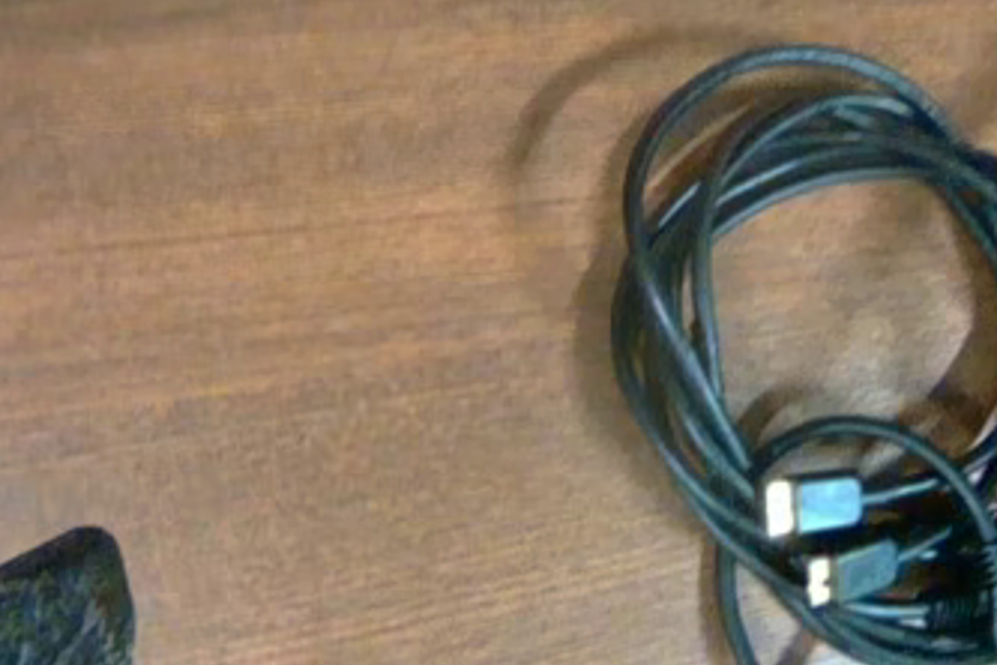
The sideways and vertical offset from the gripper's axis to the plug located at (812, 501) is 52 millimeters right and 97 millimeters down.
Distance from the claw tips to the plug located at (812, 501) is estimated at 167 millimeters.
